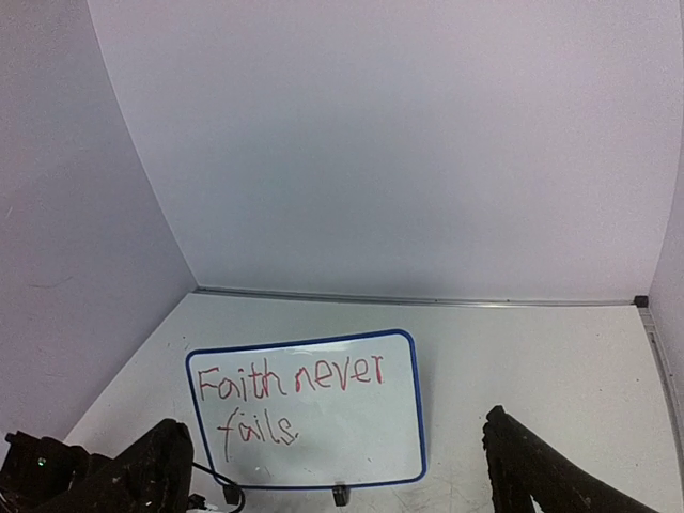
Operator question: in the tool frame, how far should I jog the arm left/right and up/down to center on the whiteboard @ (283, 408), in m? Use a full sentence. It's 0.065 m to the left and 0.277 m down in the gripper's frame.
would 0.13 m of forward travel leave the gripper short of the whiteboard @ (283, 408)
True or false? true
